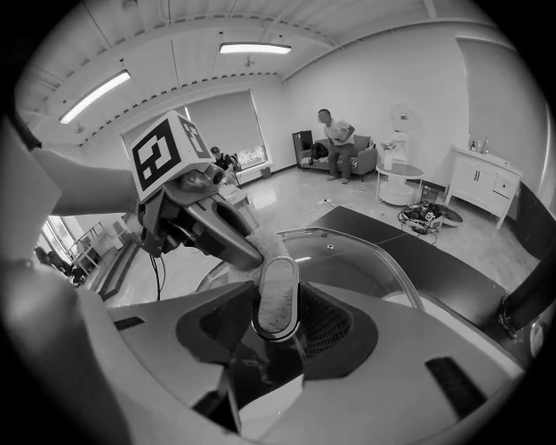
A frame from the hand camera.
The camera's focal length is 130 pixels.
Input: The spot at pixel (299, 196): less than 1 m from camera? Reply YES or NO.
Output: NO
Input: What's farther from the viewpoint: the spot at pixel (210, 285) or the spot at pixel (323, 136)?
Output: The spot at pixel (323, 136) is the more distant one.
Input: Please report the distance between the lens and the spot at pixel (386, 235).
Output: About 0.20 m from the camera.
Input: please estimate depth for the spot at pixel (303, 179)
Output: Depth: 2.77 m.
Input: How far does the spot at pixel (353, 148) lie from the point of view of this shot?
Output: Maybe 2.18 m.
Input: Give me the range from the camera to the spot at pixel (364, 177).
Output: The spot at pixel (364, 177) sits about 2.19 m away.
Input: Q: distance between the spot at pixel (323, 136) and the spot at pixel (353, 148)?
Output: It comes to 0.97 m.
